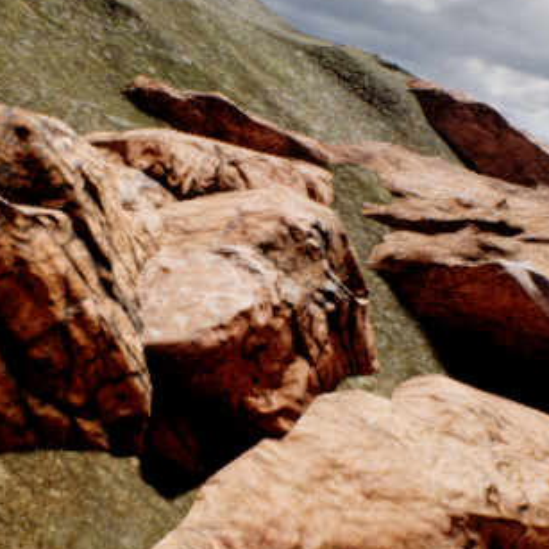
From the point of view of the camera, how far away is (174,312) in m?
22.5

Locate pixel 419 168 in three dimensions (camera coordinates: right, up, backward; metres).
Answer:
(13.92, 10.61, -60.11)

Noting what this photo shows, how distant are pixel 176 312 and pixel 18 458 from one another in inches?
321

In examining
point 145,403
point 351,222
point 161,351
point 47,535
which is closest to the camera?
point 47,535

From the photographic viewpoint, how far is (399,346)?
35.7m

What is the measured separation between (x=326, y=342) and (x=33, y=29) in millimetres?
32293

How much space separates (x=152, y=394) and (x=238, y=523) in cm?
528

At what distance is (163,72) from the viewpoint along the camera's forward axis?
4737cm

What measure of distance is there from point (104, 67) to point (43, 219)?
93.4 ft

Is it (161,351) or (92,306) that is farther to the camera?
(161,351)

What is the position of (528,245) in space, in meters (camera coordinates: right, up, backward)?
(17.46, 2.06, -43.64)

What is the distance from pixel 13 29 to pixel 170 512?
3499cm

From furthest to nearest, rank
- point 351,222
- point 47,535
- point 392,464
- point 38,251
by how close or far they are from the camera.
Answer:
point 351,222
point 392,464
point 38,251
point 47,535

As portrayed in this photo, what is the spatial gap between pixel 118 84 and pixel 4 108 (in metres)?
23.9

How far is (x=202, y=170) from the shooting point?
34.3 metres

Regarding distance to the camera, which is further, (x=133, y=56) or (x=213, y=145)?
(x=133, y=56)

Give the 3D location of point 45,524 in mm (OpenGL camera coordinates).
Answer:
(-6687, -7250, -15781)

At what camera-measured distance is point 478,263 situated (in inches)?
1514

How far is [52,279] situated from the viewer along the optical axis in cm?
1815

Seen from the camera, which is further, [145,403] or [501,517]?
[501,517]

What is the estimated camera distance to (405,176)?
56.9 metres

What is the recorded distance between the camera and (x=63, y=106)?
3393 cm

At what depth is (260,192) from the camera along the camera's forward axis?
32.6 metres
